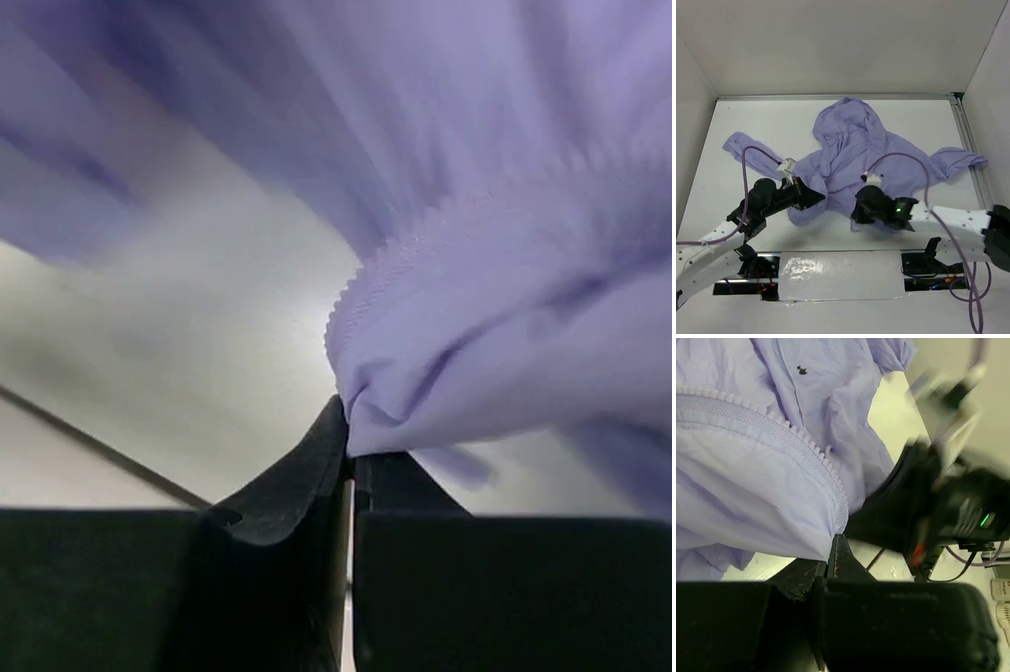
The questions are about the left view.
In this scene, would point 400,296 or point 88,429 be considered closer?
point 400,296

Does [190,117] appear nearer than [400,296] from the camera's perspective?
No

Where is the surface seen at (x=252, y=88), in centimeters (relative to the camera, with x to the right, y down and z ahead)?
(-2.9, -8.6, 20.7)

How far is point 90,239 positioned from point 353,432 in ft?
0.641

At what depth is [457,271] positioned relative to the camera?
0.174 metres

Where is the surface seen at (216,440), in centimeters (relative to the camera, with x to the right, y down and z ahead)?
(-5.0, 4.4, 25.4)

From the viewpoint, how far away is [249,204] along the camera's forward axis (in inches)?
8.68

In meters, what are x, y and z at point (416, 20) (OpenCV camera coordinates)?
(0.024, -0.092, 0.169)

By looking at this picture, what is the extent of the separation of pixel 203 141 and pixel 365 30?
0.257 ft

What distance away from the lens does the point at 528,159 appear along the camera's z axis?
0.546ft

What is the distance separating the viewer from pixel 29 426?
1.029 feet

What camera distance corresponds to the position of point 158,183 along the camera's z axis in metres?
0.241

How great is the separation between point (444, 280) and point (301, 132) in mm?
74

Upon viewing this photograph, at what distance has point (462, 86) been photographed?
6.62 inches

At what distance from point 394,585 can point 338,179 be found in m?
0.179

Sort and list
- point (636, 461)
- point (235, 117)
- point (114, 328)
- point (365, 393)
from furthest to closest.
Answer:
point (114, 328) > point (235, 117) > point (636, 461) > point (365, 393)

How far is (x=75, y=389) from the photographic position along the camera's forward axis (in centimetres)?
29.3

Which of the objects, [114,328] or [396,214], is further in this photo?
[114,328]

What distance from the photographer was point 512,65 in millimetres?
159

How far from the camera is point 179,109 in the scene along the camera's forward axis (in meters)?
0.226

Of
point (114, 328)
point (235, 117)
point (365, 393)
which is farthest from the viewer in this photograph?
point (114, 328)

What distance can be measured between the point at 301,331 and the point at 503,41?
0.117 meters

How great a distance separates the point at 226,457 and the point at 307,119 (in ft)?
0.459
